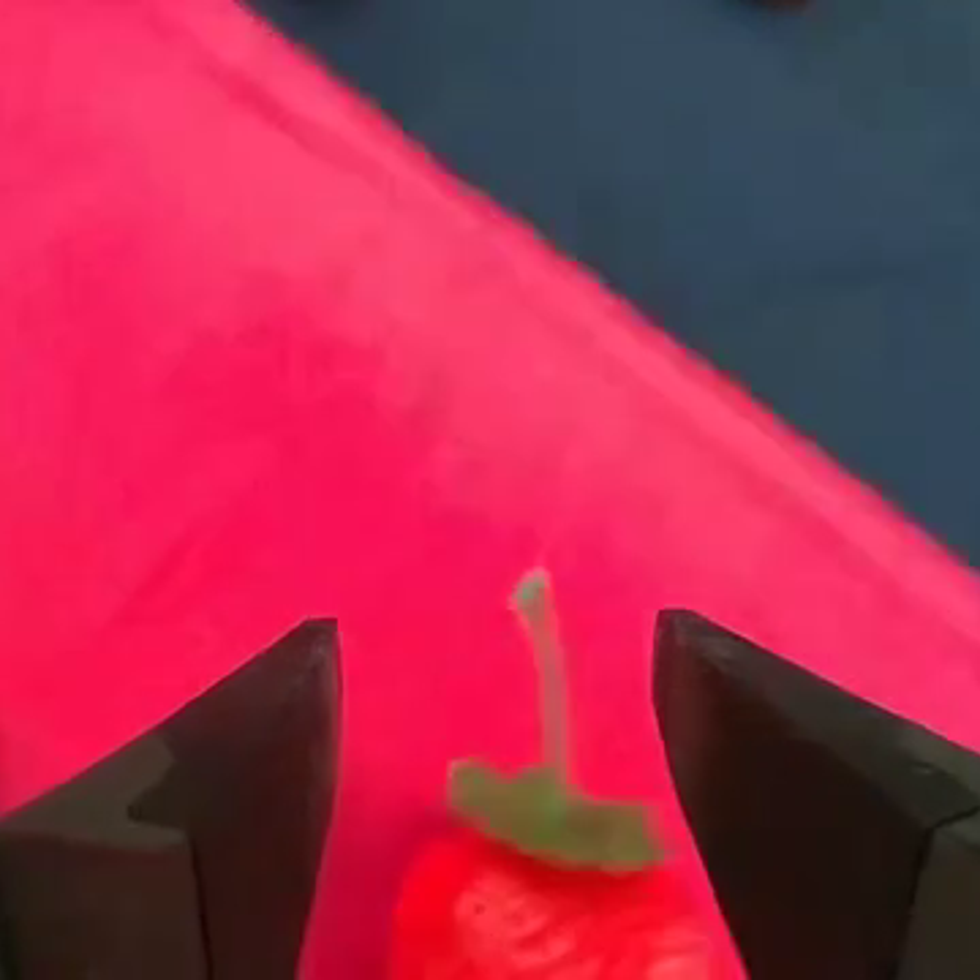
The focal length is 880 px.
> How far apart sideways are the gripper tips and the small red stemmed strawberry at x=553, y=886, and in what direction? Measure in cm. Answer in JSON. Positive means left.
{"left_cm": -0.9}
